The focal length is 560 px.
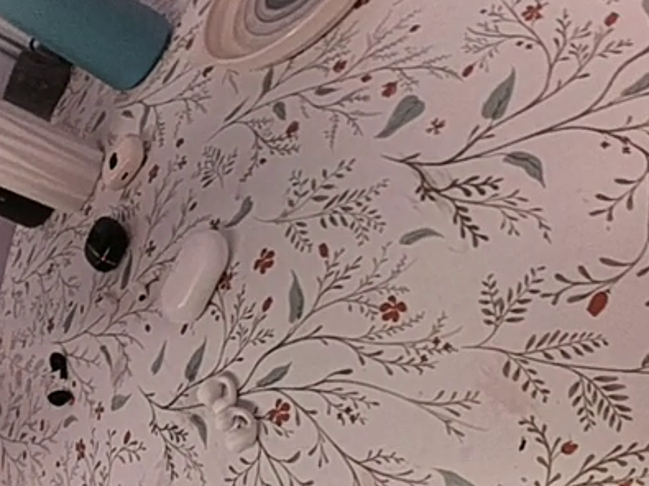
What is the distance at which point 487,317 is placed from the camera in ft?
0.784

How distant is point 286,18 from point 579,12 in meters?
0.232

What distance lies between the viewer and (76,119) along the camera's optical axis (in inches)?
27.87

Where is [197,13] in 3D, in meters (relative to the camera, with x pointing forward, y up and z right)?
(0.561, 0.245, -0.140)

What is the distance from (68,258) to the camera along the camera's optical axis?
22.12 inches

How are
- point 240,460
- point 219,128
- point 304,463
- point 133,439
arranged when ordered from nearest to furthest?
point 304,463, point 240,460, point 133,439, point 219,128

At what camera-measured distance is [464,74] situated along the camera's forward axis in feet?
0.972

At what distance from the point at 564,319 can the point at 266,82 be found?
0.293 m

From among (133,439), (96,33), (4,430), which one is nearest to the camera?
(133,439)

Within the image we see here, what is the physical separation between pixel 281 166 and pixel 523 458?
239 millimetres

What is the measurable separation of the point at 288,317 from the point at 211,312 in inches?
2.85

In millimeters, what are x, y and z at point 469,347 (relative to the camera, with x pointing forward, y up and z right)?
(240, -46, 64)

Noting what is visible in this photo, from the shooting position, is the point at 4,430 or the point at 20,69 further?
the point at 20,69

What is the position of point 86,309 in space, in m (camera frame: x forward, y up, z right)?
(0.495, -0.058, -0.225)

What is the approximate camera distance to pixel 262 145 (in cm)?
39.3

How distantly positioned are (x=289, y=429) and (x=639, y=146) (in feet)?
0.740

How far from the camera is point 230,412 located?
0.307 meters

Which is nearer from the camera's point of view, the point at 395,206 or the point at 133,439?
the point at 395,206

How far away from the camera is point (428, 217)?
279 millimetres

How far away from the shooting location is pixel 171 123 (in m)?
0.499

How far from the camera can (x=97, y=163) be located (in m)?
0.573

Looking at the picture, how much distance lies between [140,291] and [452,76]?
28.6 cm

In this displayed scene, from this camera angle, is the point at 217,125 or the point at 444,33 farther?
the point at 217,125
